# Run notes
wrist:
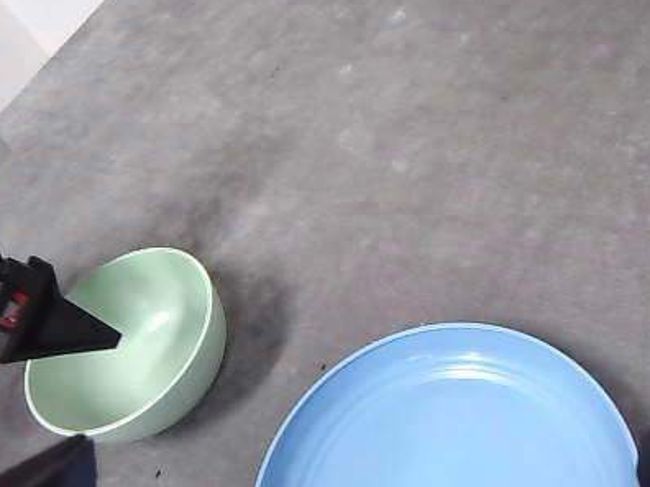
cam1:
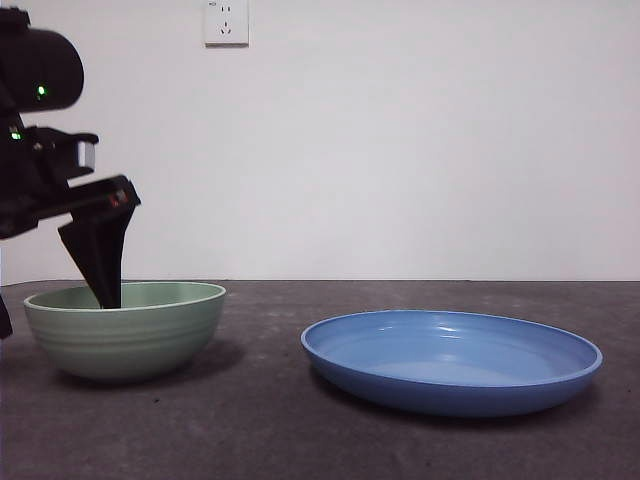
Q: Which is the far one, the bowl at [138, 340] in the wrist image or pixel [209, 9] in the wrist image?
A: pixel [209, 9] in the wrist image
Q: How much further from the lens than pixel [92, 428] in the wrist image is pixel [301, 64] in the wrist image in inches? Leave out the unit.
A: 8.0
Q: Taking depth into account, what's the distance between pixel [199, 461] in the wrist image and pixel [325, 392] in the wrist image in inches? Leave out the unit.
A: 3.9
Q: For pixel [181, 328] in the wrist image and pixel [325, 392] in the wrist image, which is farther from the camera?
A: pixel [181, 328] in the wrist image
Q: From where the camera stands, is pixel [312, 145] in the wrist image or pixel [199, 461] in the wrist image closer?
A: pixel [199, 461] in the wrist image
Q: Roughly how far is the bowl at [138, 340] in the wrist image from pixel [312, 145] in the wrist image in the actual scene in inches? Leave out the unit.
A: 8.0
